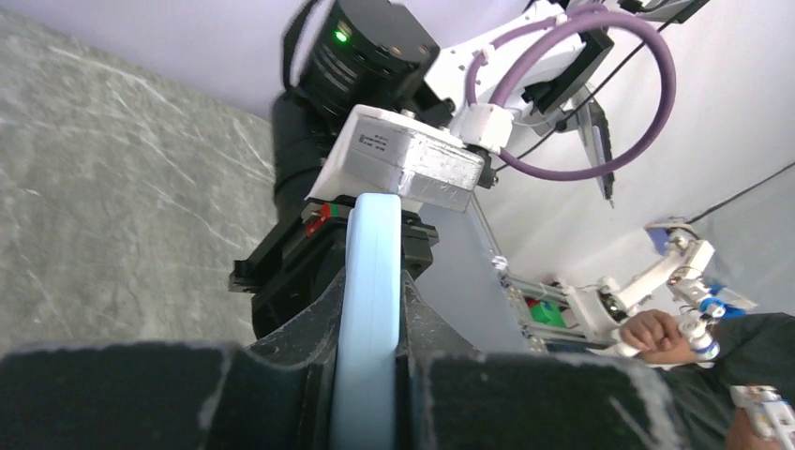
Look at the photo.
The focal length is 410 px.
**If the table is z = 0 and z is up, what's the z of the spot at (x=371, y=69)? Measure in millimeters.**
Relative to the table, the height of the spot at (x=371, y=69) is 323 millimetres.

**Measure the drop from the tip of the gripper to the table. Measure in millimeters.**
To bring its tips level with the table, the hand must descend 299 millimetres.

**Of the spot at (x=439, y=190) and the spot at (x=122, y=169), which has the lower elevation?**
The one that's lower is the spot at (x=122, y=169).

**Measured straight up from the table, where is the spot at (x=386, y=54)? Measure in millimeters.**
The spot at (x=386, y=54) is 334 millimetres above the table.

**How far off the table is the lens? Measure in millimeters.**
The camera is 391 millimetres above the table.

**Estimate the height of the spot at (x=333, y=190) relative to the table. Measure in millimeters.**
Relative to the table, the height of the spot at (x=333, y=190) is 289 millimetres.

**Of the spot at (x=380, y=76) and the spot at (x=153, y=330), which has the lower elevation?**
The one that's lower is the spot at (x=153, y=330).

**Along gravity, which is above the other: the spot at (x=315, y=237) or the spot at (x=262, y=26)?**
The one that's higher is the spot at (x=315, y=237).

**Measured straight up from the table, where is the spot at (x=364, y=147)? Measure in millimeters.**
The spot at (x=364, y=147) is 321 millimetres above the table.

